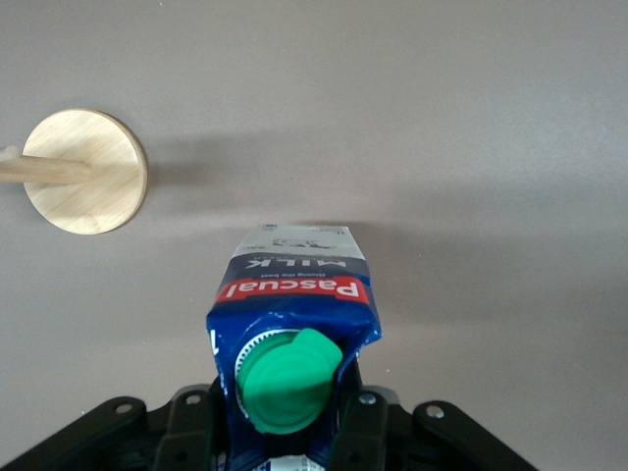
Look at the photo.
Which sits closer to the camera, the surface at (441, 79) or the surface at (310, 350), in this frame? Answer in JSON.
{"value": "surface at (310, 350)"}
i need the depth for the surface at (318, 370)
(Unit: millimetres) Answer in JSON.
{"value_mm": 119}
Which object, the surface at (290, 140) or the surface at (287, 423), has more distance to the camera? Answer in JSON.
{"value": "surface at (290, 140)"}
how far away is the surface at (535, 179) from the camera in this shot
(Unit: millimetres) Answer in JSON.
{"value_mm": 375}
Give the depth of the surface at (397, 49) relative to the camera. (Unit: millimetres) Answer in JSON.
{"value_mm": 362}
